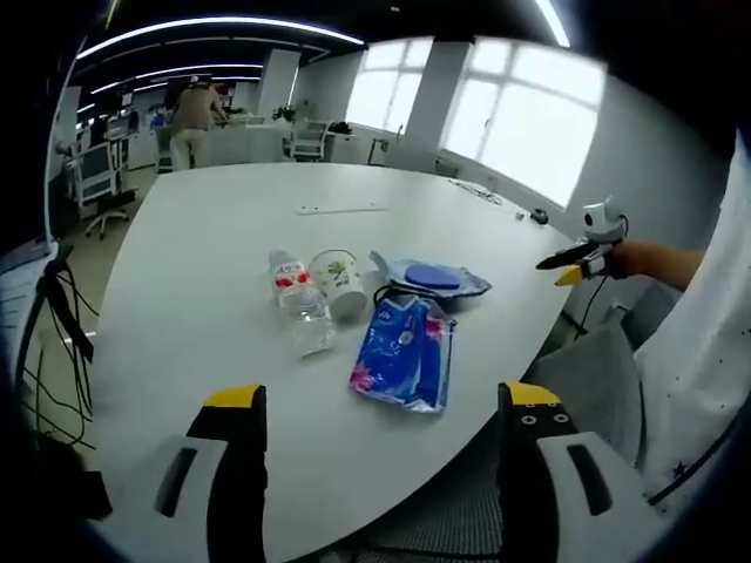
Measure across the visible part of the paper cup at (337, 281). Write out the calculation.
Real size ≈ 9.8 cm
Edges: (328, 250), (348, 316)
Apparent size = √((348 − 328)² + (316 − 250)²) = 69 px
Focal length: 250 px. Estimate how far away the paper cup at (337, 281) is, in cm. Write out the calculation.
Distance from the camera = focal length × real size / apparent size = 250 × 9.8 / 69 = 35.5 cm
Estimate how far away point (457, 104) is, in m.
2.431
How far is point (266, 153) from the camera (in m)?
1.027
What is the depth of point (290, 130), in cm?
273.6
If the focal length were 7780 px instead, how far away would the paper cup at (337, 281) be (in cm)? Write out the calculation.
Distance from the camera = focal length × real size / apparent size = 7780 × 9.8 / 69 = 1105.0 cm
